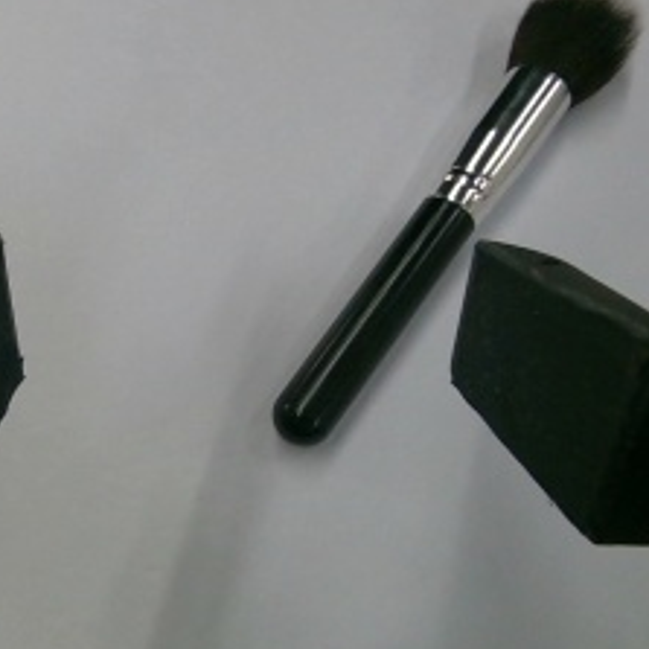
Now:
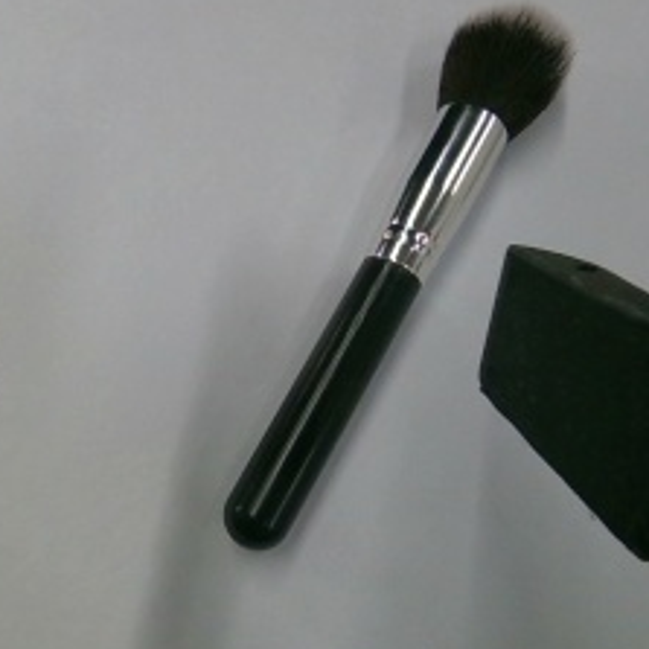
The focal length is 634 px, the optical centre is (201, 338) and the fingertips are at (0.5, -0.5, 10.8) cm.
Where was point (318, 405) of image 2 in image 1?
[367, 325]
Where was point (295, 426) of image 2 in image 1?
[344, 340]
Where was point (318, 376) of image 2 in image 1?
[366, 304]
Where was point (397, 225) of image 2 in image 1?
[458, 169]
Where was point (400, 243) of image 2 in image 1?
[459, 184]
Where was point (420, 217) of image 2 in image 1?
[481, 163]
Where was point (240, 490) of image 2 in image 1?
[289, 391]
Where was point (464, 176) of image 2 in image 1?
[525, 131]
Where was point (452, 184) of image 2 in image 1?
[513, 137]
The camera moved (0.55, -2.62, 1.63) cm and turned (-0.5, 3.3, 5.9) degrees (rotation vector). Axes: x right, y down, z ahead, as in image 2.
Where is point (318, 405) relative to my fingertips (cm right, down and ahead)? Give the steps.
Same point in image 1: (367, 325)
Lens distortion: small
With the camera's turn undone = (367, 325) rotated by (0.5, -3.3, -5.9) degrees = (326, 305)
Shift in y = 305 − 405 = -100 px
Pixels from centre = 305 − 338 = -33 px
Depth = (focal length × move down − pixels from centre × move ahead) / shift = (634 × (-2.62) − (-33) × 1.63) / (-100) = (-1661.08 − (-53.79)) / (-100) = -1607.29 / (-100) = 16.1 cm
Right of the camera = (x − centre x) × depth / focal length = (318 − 201) × 16.1 / 634 = 3.0 cm
Down from the camera = (y − centre y) × depth / focal length = (405 − 338) × 16.1 / 634 = 1.7 cm
From the fingertips = (right, down, depth) − fingertips = (3.0, 1.7, 16.1) − (0.5, -0.5, 10.8) = (2.5, 2.2, 5.3) cm
Between the fingers? no
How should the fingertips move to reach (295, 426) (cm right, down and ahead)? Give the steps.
Same point in image 1: (344, 340)
Lens distortion: small
With the camera's turn undone = (344, 340) rotated by (0.5, -3.3, -5.9) degrees = (305, 322)
Shift in y = 322 − 426 = -104 px
Pixels from centre = 322 − 338 = -16 px
Depth = (focal length × move down − pixels from centre × move ahead) / shift = (634 × (-2.62) − (-16) × 1.63) / (-104) = (-1661.08 − (-26.08)) / (-104) = -1635 / (-104) = 15.7 cm
Right of the camera = (x − centre x) × depth / focal length = (295 − 201) × 15.7 / 634 = 2.3 cm
Down from the camera = (y − centre y) × depth / focal length = (426 − 338) × 15.7 / 634 = 2.2 cm
From the fingertips = (right, down, depth) − fingertips = (2.3, 2.2, 15.7) − (0.5, -0.5, 10.8) = (1.8, 2.7, 4.9) cm
Between the fingers? no
